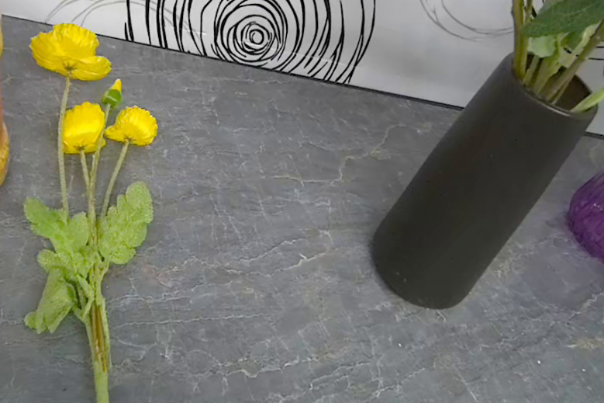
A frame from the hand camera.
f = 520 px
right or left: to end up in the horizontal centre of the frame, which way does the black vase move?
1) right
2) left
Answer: 2
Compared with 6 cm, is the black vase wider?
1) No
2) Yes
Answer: 2
